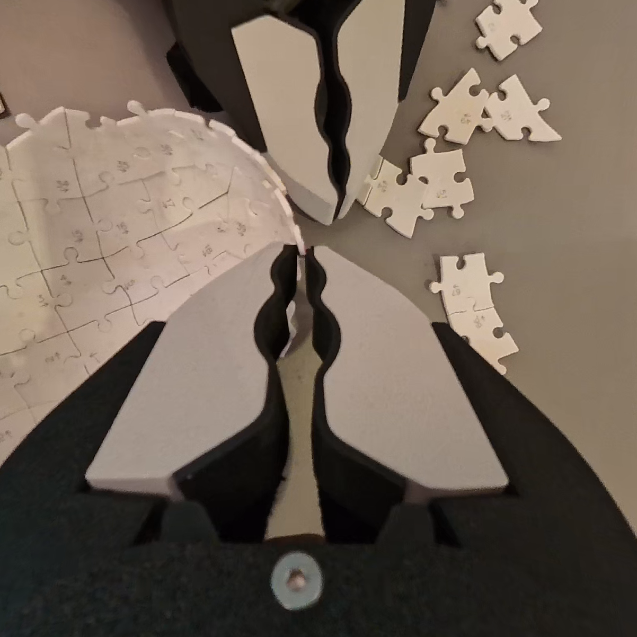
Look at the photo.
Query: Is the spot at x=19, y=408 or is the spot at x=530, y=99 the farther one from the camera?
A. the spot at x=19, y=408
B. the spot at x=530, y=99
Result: B
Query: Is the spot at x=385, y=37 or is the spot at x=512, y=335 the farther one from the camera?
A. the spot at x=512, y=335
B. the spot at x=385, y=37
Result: A
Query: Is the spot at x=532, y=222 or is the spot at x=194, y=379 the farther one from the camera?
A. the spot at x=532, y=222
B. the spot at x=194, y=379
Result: A
